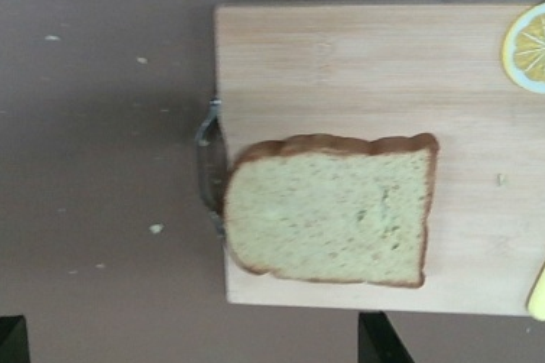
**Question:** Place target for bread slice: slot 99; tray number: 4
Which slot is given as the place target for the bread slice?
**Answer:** Slot 99

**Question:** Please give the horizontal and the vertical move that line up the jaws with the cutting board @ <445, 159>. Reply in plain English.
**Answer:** Aiming the tool tip at the cutting board @ <445, 159> without moving forward requires 15.8 centimetres right and 0.7 centimetres up.

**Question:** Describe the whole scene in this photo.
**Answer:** A slice of bread lies on a pale wooden board with a metal handle, seen from above on a grey-brown surface. Part of a lemon slice and another yellow item show at the right edge, and a few crumbs are scattered about. Dark gripper fingers poke in along the bottom edge.

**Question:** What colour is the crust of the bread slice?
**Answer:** Brown

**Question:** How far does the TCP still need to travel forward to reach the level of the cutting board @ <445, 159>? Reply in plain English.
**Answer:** Looking down the gripper's axis, the fingertips are behind the cutting board @ <445, 159> by 21.4 centimetres.

